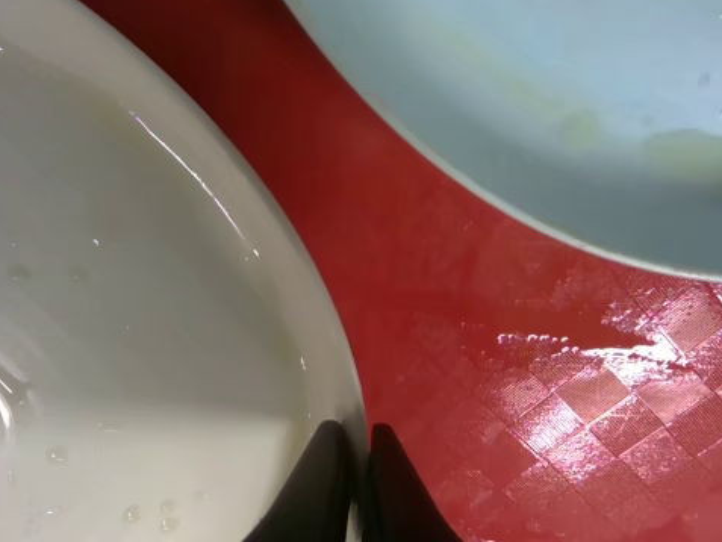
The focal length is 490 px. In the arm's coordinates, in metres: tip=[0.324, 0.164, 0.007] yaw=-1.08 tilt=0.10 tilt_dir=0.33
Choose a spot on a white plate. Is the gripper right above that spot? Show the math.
White plate: pixel (114, 373)
Where the gripper would land: (352, 407)
Gap right in the picture ≈ -0.048 m
Gap up in the picture ≈ 0.011 m
Picture right, in the arm's axes = (cos(yaw), sin(yaw)) = (cos(-1.08), sin(-1.08)) = (0.471, -0.882)
Picture up, in the arm's axes = (-sin(yaw), cos(yaw)) = (0.882, 0.471)
Move = gap right * picture right + gap up * picture up = -0.048 * (0.471, -0.882) + 0.011 * (0.882, 0.471) = (-0.013, 0.048) m
New position = tip + move = (0.324, 0.164) + (-0.013, 0.048) = (0.311, 0.212) m
Length of the move = sqrt((-0.013)^2 + 0.048^2) = 0.050 m
Lined up (within 0.02 m)? 0.050 >= 0.02, so no
